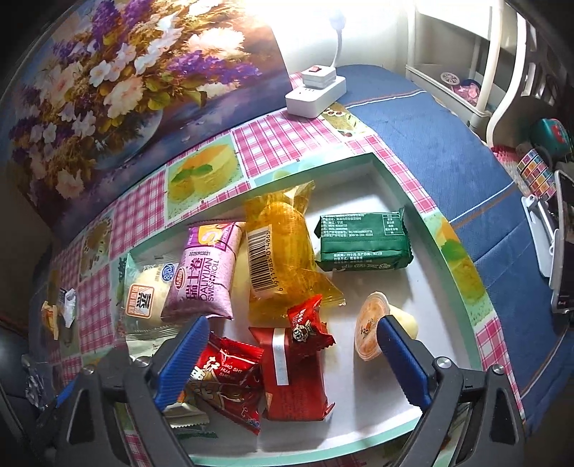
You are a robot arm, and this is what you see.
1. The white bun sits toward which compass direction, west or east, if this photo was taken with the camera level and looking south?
east
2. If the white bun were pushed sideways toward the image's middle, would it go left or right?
right
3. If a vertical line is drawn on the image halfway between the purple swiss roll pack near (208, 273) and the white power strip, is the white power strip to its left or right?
right
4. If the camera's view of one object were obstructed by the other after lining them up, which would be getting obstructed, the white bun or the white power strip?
the white power strip
